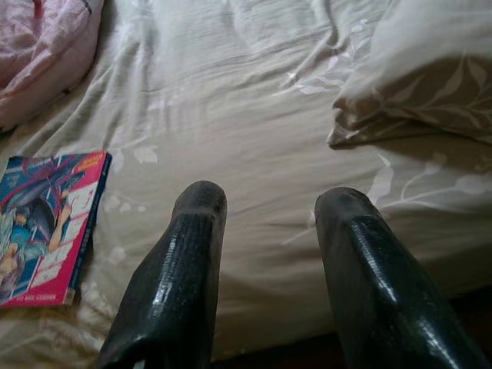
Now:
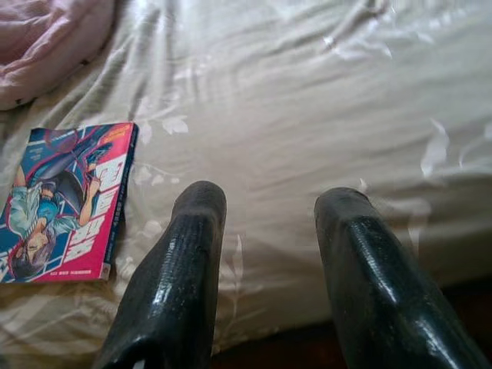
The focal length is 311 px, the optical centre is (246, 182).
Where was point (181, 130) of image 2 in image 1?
[150, 160]
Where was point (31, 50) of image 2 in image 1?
[13, 81]
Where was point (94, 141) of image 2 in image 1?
[68, 168]
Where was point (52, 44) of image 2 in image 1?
[34, 76]
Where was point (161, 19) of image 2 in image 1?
[139, 52]
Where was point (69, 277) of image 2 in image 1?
[34, 302]
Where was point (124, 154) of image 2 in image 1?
[95, 182]
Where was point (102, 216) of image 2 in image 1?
[71, 242]
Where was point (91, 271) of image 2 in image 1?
[55, 297]
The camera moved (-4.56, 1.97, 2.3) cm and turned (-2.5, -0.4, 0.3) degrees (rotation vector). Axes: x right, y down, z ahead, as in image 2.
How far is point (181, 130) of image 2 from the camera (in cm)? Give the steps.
In image 1: (150, 160)
Lens distortion: small
With the camera's turn undone = (150, 160) rotated by (2.5, 0.4, -0.3) degrees = (152, 147)
Disparity in x = 152 - 181 = -29 px
Pixels from centre = 152 - 246 = -94 px
Depth = (focal length * move right - pixels from centre * move ahead) / disparity = (311 * (-4.56) - (-94) * 2.3) / (-29) = (-1418.16 - (-216.2)) / (-29) = -1201.96 / (-29) = 41.4 cm
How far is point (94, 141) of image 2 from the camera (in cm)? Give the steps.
In image 1: (68, 168)
Lens distortion: small
With the camera's turn undone = (68, 168) rotated by (2.5, 0.4, -0.3) degrees = (70, 155)
Disparity in x = 70 - 94 = -24 px
Pixels from centre = 70 - 246 = -176 px
Depth = (focal length * move right - pixels from centre * move ahead) / disparity = (311 * (-4.56) - (-176) * 2.3) / (-24) = (-1418.16 - (-404.8)) / (-24) = -1013.36 / (-24) = 42.2 cm
